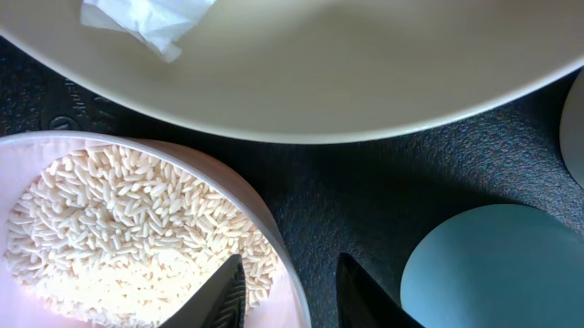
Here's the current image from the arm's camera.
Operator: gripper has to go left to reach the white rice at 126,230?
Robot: yes
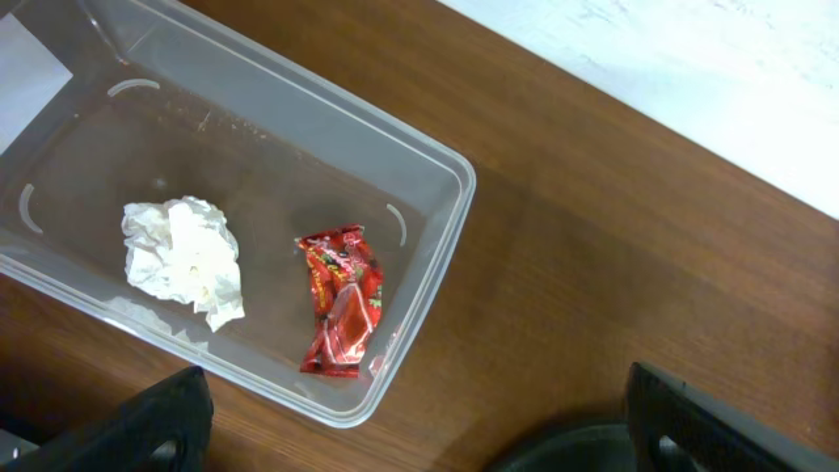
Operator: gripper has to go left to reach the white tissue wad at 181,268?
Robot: yes
